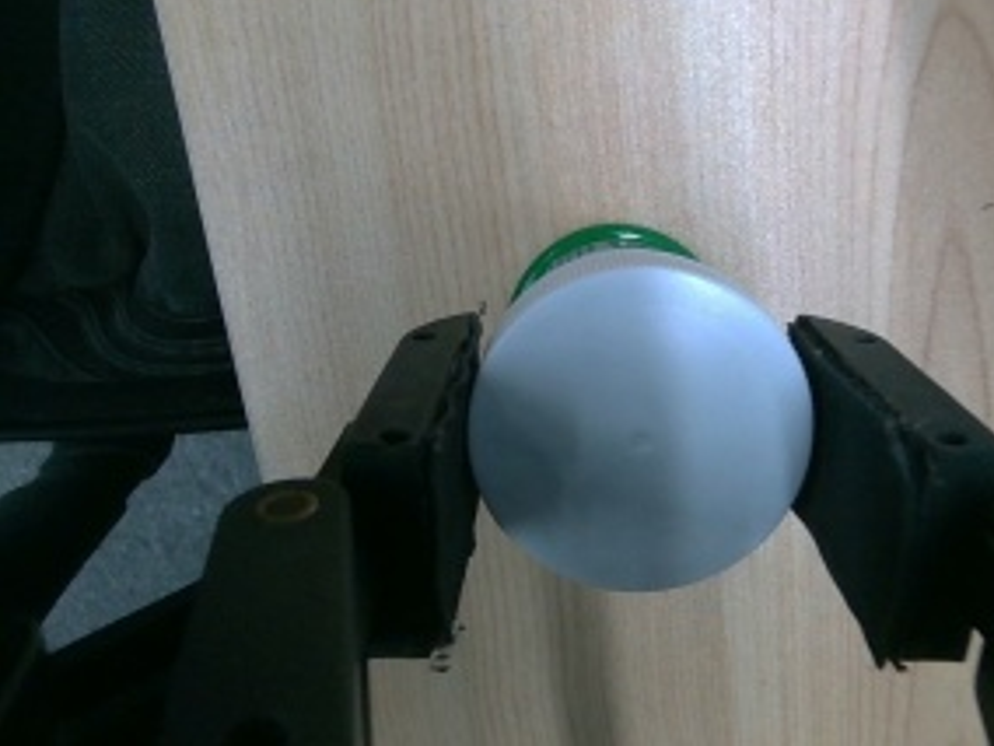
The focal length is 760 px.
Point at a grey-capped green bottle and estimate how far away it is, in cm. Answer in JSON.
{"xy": [635, 439], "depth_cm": 8.2}
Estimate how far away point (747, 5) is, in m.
0.127
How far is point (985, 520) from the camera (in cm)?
6.9
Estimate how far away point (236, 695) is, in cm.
4.8
